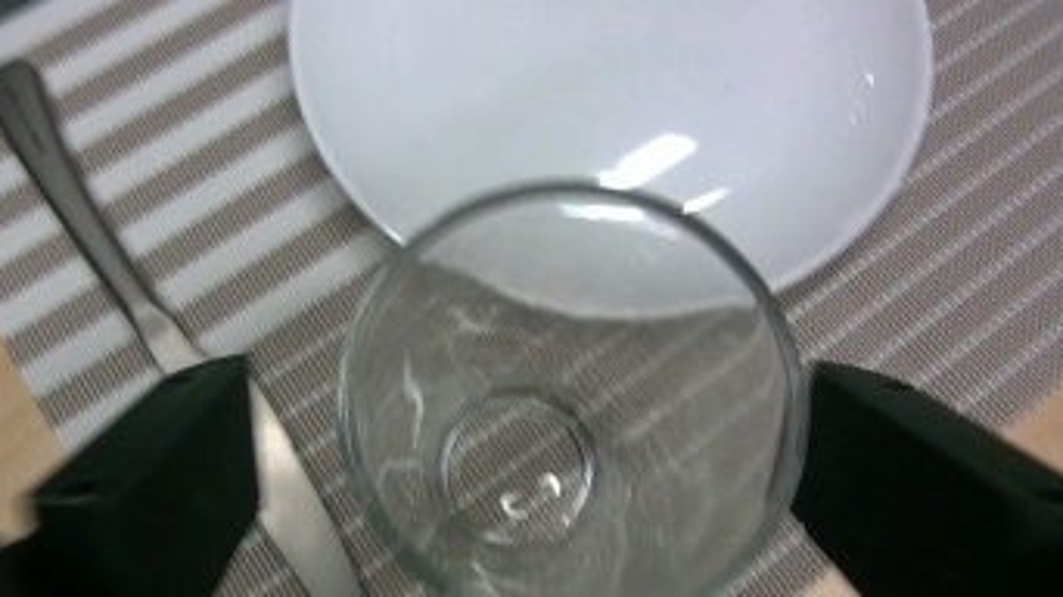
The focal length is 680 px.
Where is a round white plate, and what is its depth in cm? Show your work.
Location: (610, 94)
Edge pixels: (315, 144), (915, 144)
Span in the image = 915 − 315 = 600 px
Real span ≈ 18.2 cm
Depth = focal length × real span / span in the image = 680 × 18.2 / 600 = 20.6 cm
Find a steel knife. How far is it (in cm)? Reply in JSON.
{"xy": [153, 318], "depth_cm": 20.6}
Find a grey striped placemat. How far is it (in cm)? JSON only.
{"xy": [983, 234], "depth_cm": 21.3}
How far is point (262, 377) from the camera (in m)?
0.204
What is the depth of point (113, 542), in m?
0.065
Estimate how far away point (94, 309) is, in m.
0.210
